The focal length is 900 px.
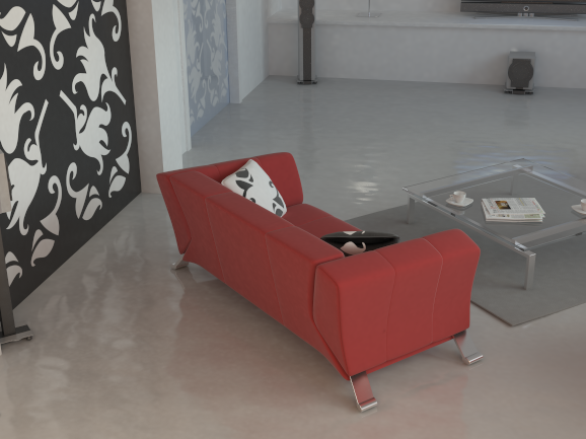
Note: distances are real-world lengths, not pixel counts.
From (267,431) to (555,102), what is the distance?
5.94 m

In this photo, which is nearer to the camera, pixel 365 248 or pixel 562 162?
pixel 365 248

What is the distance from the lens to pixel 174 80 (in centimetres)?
695

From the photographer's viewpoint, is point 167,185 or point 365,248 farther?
point 167,185

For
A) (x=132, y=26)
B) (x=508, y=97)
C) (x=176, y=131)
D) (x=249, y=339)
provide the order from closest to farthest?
(x=249, y=339)
(x=132, y=26)
(x=176, y=131)
(x=508, y=97)

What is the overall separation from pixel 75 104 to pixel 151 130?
103cm

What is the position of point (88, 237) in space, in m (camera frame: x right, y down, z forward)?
(-1.42, 0.13, 6.19)

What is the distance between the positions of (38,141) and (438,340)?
2640 millimetres

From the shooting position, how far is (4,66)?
495cm

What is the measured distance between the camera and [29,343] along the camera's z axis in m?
4.95

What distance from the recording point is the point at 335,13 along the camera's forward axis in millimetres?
10187

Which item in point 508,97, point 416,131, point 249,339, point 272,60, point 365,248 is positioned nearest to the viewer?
point 365,248

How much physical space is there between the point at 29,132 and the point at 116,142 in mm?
1221

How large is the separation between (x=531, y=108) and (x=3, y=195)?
19.1ft

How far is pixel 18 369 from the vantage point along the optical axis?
15.4ft

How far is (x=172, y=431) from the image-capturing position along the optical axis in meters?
4.23

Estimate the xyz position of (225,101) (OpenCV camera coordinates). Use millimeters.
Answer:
(-690, -1202, 9137)

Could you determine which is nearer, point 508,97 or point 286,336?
point 286,336

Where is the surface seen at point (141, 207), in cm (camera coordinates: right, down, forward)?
(-115, -9, 673)

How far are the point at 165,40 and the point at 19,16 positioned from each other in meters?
1.76

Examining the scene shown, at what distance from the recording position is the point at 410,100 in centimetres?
922

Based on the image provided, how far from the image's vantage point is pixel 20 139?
5.20 metres

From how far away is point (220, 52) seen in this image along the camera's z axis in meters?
8.84
